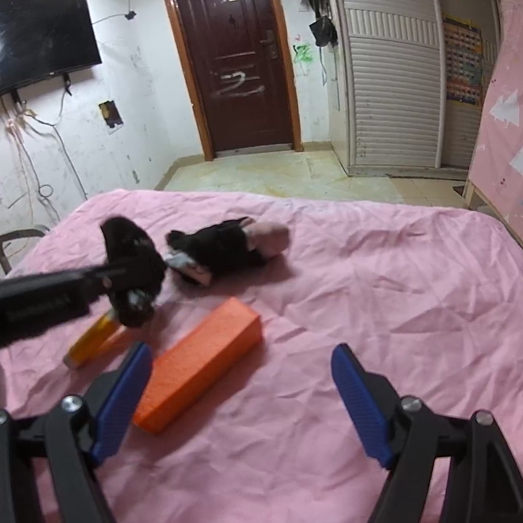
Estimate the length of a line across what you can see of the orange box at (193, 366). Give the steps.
Actual size ~ 3.0 cm
Opposite edges: (174, 345), (211, 385)
Apparent size = sqrt((211 - 174)**2 + (385 - 345)**2) = 54 px
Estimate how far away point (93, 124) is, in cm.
129.3
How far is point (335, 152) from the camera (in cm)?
212.6
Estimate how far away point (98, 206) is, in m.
0.356
